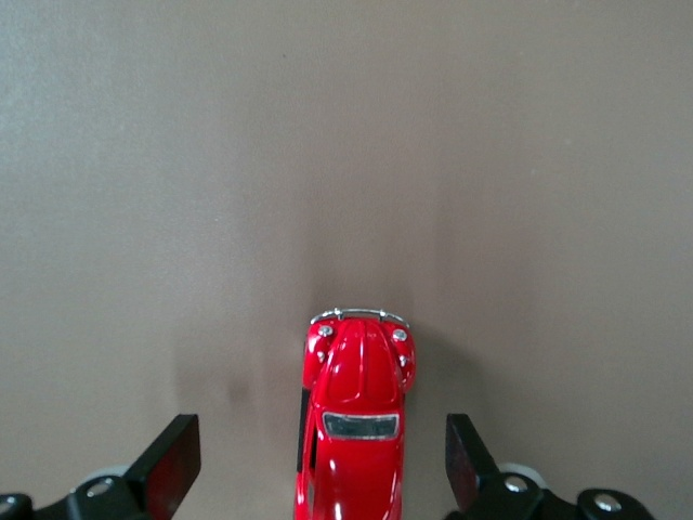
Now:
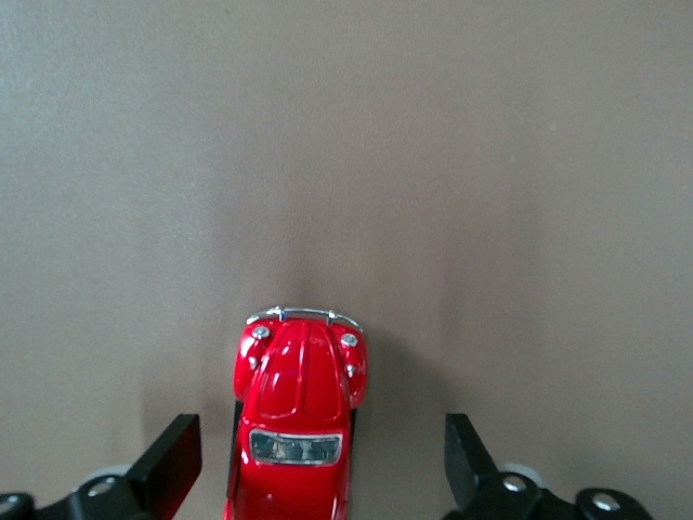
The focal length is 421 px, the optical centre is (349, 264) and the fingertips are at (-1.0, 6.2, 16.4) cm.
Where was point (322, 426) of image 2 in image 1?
[382, 408]
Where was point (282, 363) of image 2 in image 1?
[345, 356]
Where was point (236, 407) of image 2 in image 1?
[303, 394]
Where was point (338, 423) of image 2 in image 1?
[394, 404]
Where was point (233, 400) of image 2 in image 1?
[300, 387]
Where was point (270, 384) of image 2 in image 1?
[335, 373]
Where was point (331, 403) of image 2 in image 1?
[388, 388]
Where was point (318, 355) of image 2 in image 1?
[375, 348]
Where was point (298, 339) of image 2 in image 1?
[357, 335]
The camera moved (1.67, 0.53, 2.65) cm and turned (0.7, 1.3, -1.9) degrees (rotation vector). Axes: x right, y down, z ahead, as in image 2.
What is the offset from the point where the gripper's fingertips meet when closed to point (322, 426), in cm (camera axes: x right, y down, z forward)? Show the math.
Same point in image 1: (382, 408)
Lens distortion: small
With the camera's turn undone = (382, 408) rotated by (-0.7, -1.3, 1.9) degrees = (368, 414)
Parallax in x = 368 - 322 = 46 px
Pixels from centre = 368 - 349 = 19 px
Depth = (focal length * move right - pixels from centre * move ahead) / parallax = (421 * 1.67 - 19 * 2.65) / 46 = (703.07 - 50.35) / 46 = 652.72 / 46 = 14.2 cm
Right of the camera = (x - centre x) * depth / focal length = (322 - 349) * 14.2 / 421 = -0.9 cm
Down from the camera = (y - centre y) * depth / focal length = (426 - 264) * 14.2 / 421 = 5.5 cm
From the fingertips = (right, down, depth) - fingertips = (-0.9, 5.5, 14.2) - (-1.0, 6.2, 16.4) = (0.1, -0.7, -2.2) cm
Between the fingers? yes
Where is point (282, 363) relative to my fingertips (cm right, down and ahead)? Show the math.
Same point in image 1: (345, 356)
Lens distortion: small
With the camera's turn undone = (345, 356) rotated by (-0.7, -1.3, 1.9) degrees = (332, 361)
Parallax in x = 332 - 282 = 50 px
Pixels from centre = 332 - 349 = -17 px
Depth = (focal length * move right - pixels from centre * move ahead) / parallax = (421 * 1.67 - (-17) * 2.65) / 50 = (703.07 - (-45.05)) / 50 = 748.12 / 50 = 15.0 cm
Right of the camera = (x - centre x) * depth / focal length = (282 - 349) * 15.0 / 421 = -2.4 cm
Down from the camera = (y - centre y) * depth / focal length = (363 - 264) * 15.0 / 421 = 3.5 cm
From the fingertips = (right, down, depth) - fingertips = (-2.4, 3.5, 15.0) - (-1.0, 6.2, 16.4) = (-1.4, -2.7, -1.4) cm
Between the fingers? no
